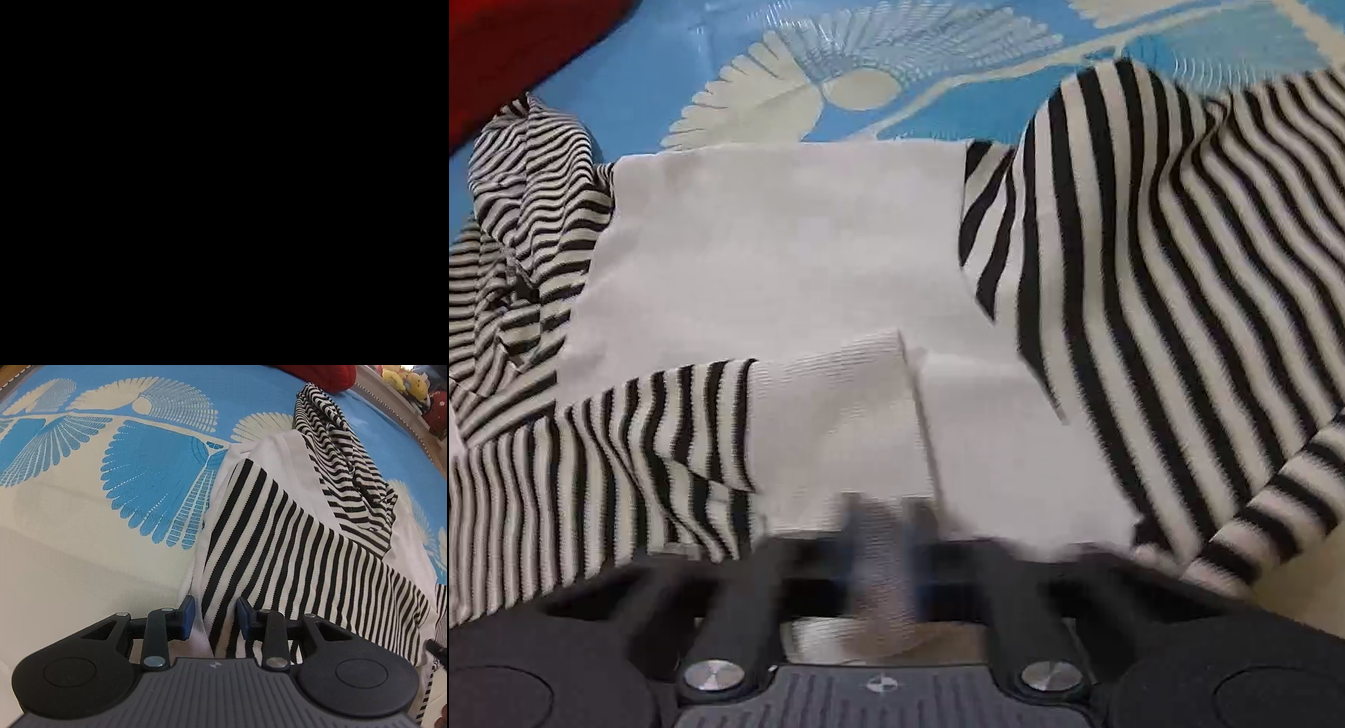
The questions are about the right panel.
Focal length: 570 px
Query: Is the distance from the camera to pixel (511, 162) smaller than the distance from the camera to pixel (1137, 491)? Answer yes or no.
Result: no
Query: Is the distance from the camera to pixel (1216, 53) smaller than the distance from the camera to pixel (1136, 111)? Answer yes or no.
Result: no
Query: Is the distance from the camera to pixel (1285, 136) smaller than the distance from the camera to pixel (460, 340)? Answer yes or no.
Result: yes
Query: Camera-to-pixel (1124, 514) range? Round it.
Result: 16cm
